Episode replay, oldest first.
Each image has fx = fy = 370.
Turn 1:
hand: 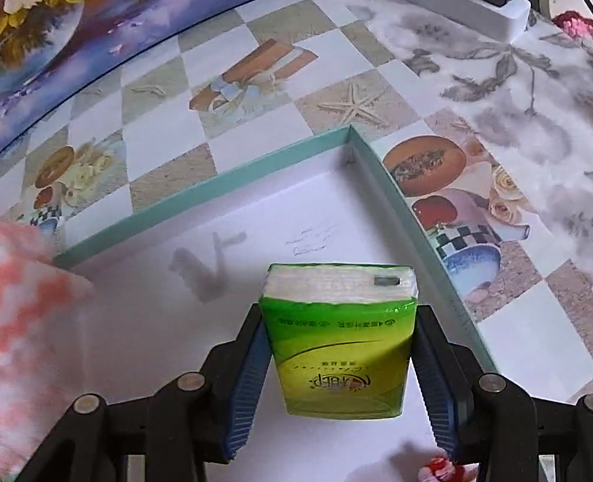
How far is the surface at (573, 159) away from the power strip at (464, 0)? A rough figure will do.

Roughly 16 cm in a straight line.

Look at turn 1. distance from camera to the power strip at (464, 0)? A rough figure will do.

It's 23 cm away.

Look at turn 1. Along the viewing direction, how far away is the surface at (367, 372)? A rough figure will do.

That's 11 cm.

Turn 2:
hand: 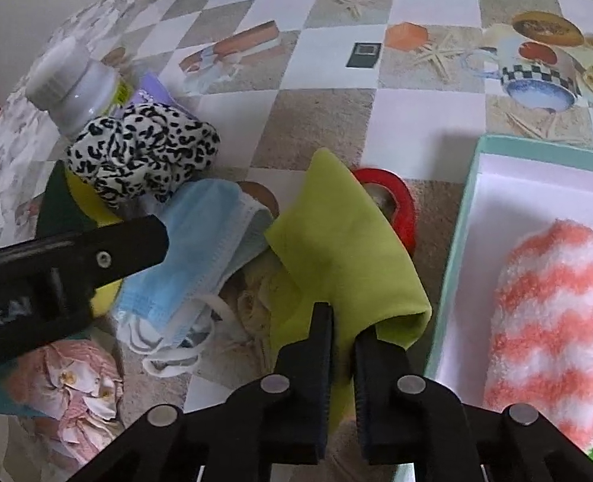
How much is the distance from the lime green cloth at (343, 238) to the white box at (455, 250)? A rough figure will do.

Just about 4 cm.

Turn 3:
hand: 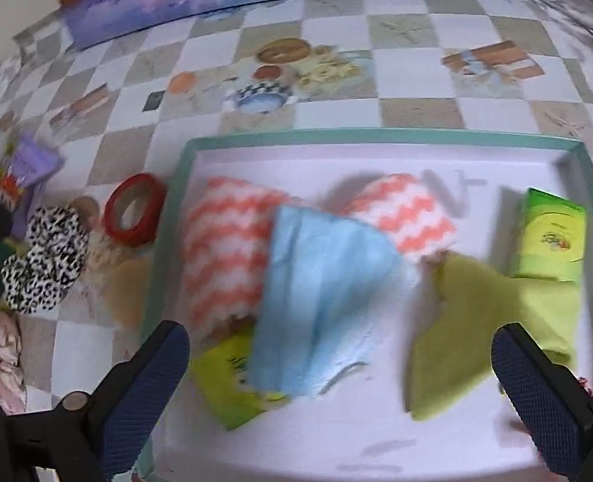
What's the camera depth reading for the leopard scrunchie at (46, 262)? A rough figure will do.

Roughly 24 cm.

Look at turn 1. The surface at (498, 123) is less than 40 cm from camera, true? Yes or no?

Yes.

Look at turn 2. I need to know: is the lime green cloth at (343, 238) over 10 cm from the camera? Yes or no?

Yes.

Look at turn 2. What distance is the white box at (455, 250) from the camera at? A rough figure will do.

Around 13 cm.

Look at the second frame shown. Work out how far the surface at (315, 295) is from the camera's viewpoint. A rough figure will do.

14 cm, roughly.

